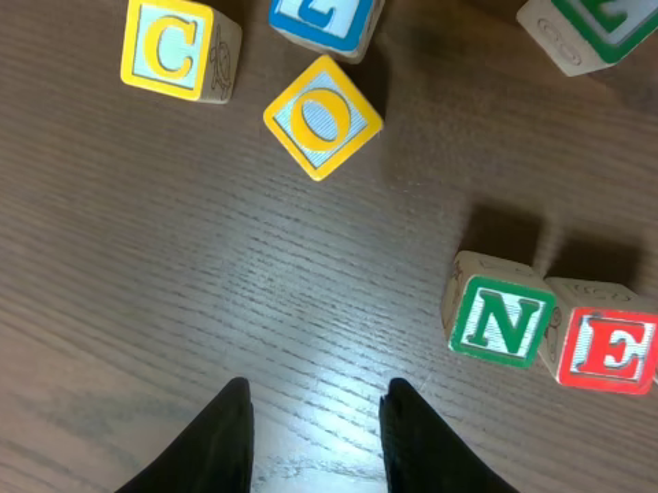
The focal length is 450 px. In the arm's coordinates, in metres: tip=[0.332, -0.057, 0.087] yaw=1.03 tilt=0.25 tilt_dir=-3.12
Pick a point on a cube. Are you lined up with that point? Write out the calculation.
Cube: pixel (499, 301)
Where the gripper would land: (342, 271)
Error right in the picture ≈ 0.055 m
Error up in the picture ≈ 0.002 m
Picture right, in the arm's axes = (cos(yaw), sin(yaw)) = (cos(1.03), sin(1.03)) = (0.515, 0.857)
Picture up, in the arm's axes = (-sin(yaw), cos(yaw)) = (-0.857, 0.515)
Move = error right × picture right + error up × picture up = 0.055 × (0.515, 0.857) + 0.002 × (-0.857, 0.515) = (0.027, 0.048) m
Target = tip + move = (0.332, -0.057) + (0.027, 0.048) = (0.359, -0.009) m
Distance to move = √(0.027² + 0.048²) = 0.055 m
Lined up (within 0.02 m)? 0.055 ≥ 0.02, so no
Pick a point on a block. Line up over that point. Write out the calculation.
Block: pixel (183, 40)
Where the gripper would land: (342, 271)
Error right in the picture ≈ -0.051 m
Error up in the picture ≈ 0.086 m
Picture right, in the arm's axes = (cos(yaw), sin(yaw)) = (cos(1.03), sin(1.03)) = (0.515, 0.857)
Picture up, in the arm's axes = (-sin(yaw), cos(yaw)) = (-0.857, 0.515)
Move = error right × picture right + error up × picture up = -0.051 × (0.515, 0.857) + 0.086 × (-0.857, 0.515) = (-0.100, 0.001) m
Target = tip + move = (0.332, -0.057) + (-0.100, 0.001) = (0.232, -0.056) m
Distance to move = √((-0.100)² + 0.001²) = 0.100 m
Lined up before the move (within 0.02 m)? 0.100 ≥ 0.02, so no
